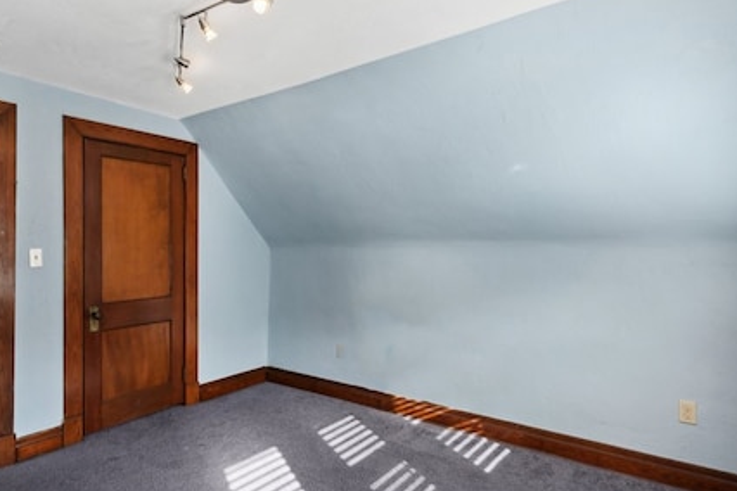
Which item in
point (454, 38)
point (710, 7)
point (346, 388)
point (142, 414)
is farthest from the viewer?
point (346, 388)

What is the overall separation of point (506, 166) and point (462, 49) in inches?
29.4

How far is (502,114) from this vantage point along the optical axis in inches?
99.3

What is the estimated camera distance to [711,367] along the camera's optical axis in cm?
272

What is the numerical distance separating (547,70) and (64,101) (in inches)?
107

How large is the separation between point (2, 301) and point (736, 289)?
3.90m

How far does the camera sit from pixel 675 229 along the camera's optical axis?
9.00 feet

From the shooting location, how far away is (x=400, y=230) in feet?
11.9

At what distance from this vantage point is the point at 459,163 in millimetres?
2895

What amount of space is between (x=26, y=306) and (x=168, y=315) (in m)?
0.99

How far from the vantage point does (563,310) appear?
313 centimetres

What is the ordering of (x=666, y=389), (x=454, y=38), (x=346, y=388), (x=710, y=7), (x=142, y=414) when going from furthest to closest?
(x=346, y=388), (x=142, y=414), (x=666, y=389), (x=454, y=38), (x=710, y=7)

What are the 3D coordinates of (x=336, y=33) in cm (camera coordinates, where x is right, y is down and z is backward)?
(-16, -95, -221)

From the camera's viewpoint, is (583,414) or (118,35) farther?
(583,414)

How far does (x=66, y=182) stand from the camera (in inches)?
114

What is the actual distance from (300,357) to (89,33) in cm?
296

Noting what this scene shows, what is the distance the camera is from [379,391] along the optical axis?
12.6 ft

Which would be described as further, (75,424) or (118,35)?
(75,424)

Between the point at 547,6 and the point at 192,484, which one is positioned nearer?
the point at 547,6

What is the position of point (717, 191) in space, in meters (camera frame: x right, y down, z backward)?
(1.61, -0.25, -2.48)

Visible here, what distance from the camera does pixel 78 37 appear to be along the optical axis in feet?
7.12

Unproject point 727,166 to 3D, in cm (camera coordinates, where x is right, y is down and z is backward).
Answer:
(157, -35, -236)

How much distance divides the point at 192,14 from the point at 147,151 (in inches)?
64.9
